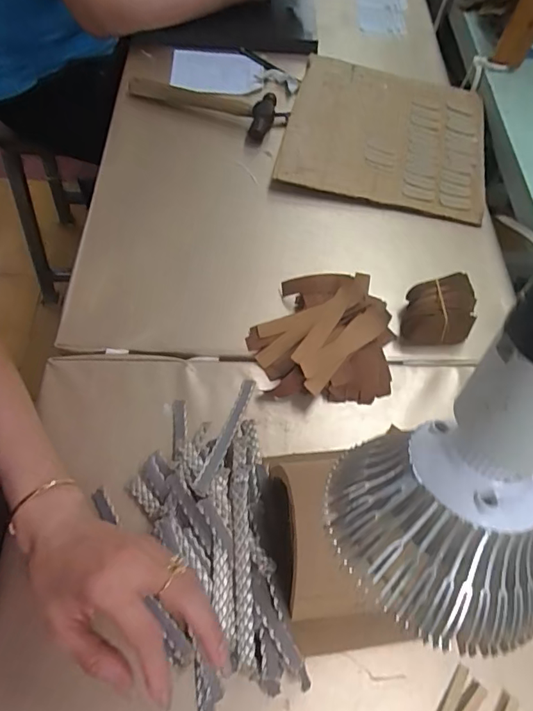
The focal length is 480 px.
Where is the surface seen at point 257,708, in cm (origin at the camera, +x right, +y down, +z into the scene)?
(-0.7, 26.6, 36.0)

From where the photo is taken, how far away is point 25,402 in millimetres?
387

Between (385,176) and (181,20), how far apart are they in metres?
0.425

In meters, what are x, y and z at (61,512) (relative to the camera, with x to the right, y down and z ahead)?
(-0.143, 0.109, 0.333)

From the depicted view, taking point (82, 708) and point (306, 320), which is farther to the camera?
point (306, 320)

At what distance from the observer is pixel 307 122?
0.662 metres

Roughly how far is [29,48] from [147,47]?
20.6cm

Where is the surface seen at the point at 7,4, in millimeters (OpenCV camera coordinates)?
(-393, -532, 727)

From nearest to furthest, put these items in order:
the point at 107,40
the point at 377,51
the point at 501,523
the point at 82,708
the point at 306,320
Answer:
the point at 501,523, the point at 82,708, the point at 306,320, the point at 107,40, the point at 377,51

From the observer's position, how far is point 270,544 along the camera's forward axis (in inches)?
15.56

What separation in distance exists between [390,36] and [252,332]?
2.032 ft

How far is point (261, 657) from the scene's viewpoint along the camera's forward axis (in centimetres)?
35.2

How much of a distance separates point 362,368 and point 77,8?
68.3 cm

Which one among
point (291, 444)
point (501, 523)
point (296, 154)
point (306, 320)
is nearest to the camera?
point (501, 523)

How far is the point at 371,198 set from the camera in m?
0.614

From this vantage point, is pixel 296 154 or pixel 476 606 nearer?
pixel 476 606

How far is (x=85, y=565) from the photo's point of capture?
283 mm

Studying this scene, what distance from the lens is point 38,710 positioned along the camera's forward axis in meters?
0.348

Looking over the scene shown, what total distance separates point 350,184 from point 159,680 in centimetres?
55.6

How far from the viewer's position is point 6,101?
85.8 centimetres

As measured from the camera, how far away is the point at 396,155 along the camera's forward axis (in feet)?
2.136

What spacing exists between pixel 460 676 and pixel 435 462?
31.1 centimetres

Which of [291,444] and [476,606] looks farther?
[291,444]
